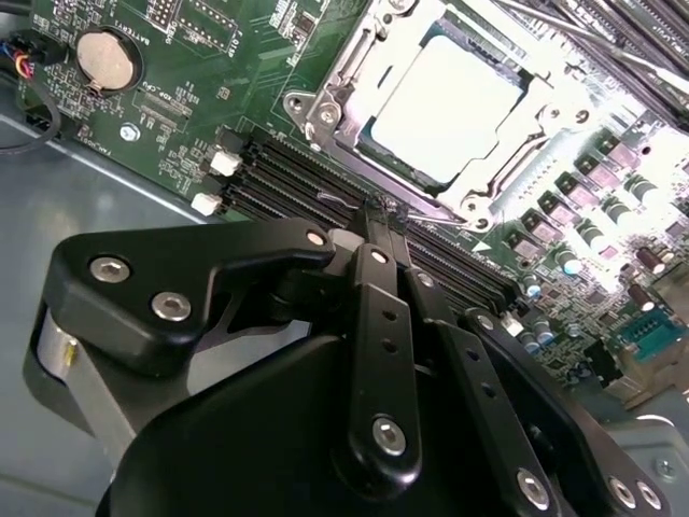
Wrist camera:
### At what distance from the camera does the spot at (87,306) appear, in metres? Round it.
0.07 m

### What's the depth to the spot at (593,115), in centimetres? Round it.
16 cm

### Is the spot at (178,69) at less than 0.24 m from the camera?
yes

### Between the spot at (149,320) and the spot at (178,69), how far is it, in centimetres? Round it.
13 cm

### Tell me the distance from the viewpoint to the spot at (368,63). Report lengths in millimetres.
149 mm

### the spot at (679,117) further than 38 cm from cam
no

